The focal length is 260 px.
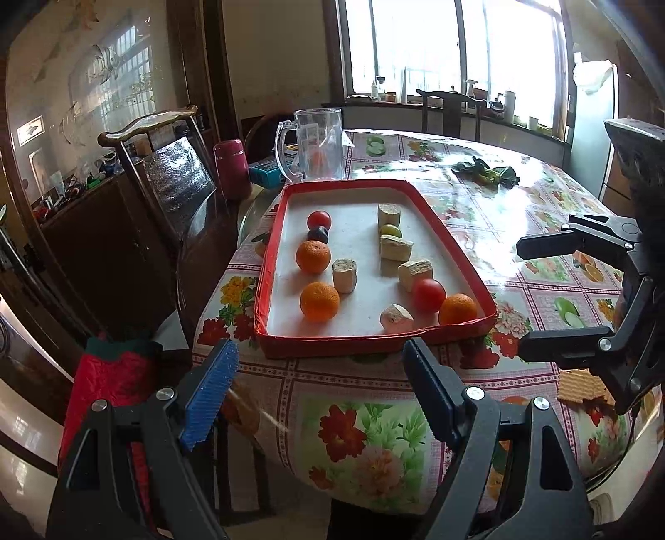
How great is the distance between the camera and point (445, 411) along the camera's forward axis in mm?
68

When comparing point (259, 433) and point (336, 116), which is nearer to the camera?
point (259, 433)

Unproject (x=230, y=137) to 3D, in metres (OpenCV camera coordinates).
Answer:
(-0.670, -1.019, 1.649)

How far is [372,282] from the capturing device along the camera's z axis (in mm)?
262

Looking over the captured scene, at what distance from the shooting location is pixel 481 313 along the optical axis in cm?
20.2

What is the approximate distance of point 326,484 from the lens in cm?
14.5

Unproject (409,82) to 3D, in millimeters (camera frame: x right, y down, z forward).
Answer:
(647, -1375, 1389)

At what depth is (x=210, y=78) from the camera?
131.2 centimetres

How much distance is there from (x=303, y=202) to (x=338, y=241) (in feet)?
0.40

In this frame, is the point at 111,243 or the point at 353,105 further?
the point at 353,105

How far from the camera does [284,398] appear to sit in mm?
182

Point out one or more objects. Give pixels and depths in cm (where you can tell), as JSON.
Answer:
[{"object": "red tomato", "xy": [319, 219], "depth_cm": 32.3}, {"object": "fruit-and-flower printed oilcloth", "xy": [540, 266]}, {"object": "clear plastic jug", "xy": [316, 146]}, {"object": "beige cylindrical block", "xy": [345, 275], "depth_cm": 23.9}, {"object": "small green fruit", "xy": [391, 229], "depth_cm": 29.8}, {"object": "shallow red-rimmed rectangular tray", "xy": [270, 266], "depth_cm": 26.4}]

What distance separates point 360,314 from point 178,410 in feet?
0.61

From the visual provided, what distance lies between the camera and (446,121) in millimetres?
1279

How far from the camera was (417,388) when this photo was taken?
0.09 m

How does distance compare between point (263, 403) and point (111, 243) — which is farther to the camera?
point (111, 243)

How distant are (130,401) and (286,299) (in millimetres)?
425

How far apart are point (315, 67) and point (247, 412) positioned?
1.96m
